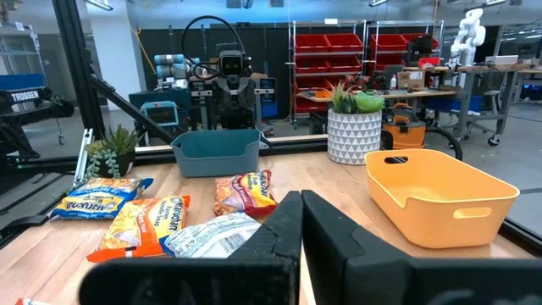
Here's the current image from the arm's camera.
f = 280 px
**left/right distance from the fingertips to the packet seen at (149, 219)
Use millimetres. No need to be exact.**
190mm to the left

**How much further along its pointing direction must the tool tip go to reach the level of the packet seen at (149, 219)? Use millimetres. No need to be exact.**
245mm

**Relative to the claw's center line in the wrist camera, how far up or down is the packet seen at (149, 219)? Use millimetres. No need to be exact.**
173mm down

